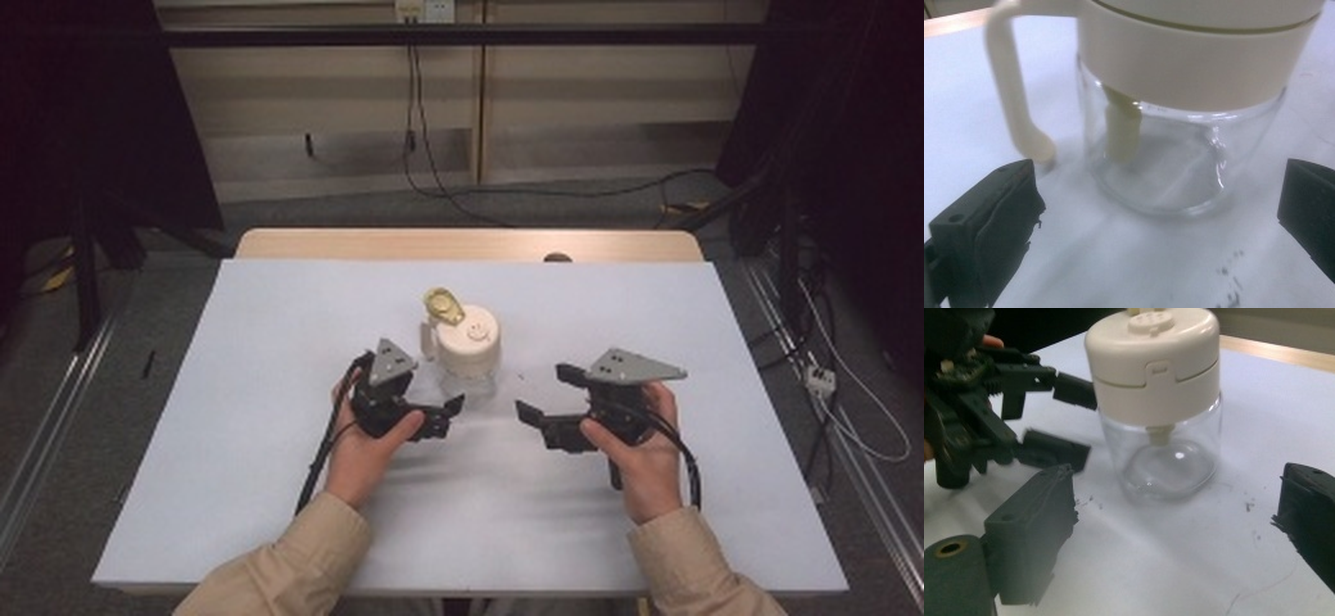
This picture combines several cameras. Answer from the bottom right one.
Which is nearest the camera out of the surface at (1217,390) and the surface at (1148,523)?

the surface at (1217,390)

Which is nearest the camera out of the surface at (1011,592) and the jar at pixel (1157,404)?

the surface at (1011,592)

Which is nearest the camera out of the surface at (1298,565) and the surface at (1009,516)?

the surface at (1009,516)

